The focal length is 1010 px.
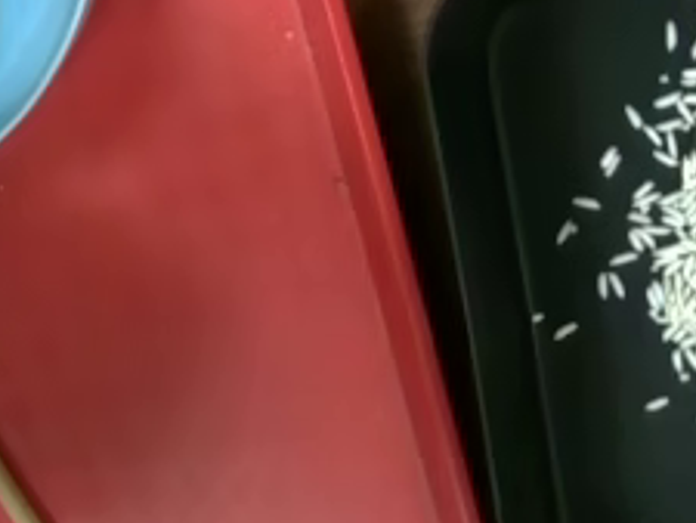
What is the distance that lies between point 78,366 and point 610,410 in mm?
158

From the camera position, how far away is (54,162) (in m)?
0.297

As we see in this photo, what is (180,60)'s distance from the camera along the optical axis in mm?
280

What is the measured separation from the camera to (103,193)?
11.63 inches

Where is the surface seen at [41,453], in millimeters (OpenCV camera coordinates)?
(-100, 62, 322)

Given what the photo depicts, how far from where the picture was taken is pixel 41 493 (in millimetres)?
326

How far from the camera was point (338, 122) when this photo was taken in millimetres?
271

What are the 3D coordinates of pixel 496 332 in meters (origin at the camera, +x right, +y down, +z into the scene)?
(0.037, 0.018, 0.258)

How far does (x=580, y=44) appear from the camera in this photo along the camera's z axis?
25.3cm

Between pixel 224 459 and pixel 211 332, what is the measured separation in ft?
0.131

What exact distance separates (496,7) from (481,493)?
0.129 m

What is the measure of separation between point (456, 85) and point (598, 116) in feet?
0.137

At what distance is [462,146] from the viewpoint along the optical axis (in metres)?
0.241

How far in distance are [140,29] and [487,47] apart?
0.322 feet

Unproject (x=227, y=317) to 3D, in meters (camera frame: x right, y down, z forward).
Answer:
(-0.036, 0.016, 0.294)

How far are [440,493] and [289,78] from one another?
123 mm

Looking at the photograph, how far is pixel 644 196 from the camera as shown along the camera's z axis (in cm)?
25.7

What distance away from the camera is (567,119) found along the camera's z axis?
25.8 centimetres
